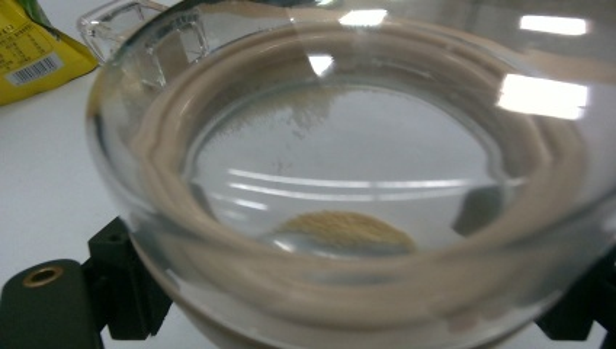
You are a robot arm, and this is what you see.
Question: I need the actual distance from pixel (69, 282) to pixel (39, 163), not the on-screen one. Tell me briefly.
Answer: Estimated: 17.0 cm.

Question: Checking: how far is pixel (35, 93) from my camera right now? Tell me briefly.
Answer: 22.8 cm from the camera.

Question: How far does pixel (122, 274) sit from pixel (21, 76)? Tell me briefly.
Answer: Best guess: 23.3 cm.

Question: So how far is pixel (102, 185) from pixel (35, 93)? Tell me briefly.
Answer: Looks like 12.4 cm.

